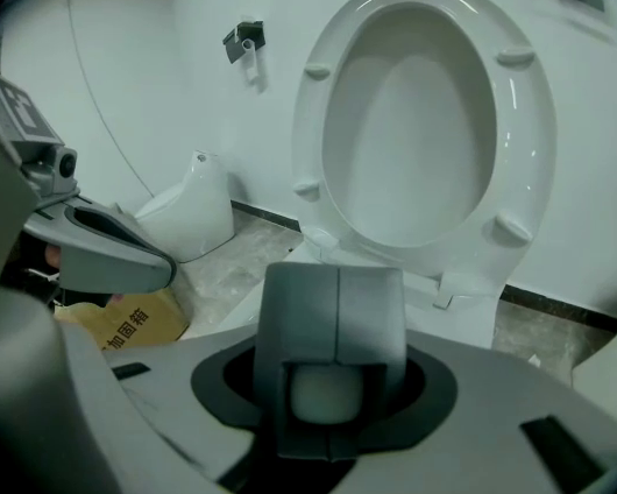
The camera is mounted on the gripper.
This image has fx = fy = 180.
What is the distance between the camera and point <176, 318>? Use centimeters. approx. 66.0 centimeters
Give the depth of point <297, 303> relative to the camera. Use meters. approx. 0.067 meters
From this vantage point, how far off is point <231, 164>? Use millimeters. approx. 1169 millimeters
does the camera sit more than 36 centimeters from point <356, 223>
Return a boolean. false
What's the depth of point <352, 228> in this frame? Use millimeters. approx. 238 millimeters
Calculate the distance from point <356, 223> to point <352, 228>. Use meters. approx. 0.011 meters
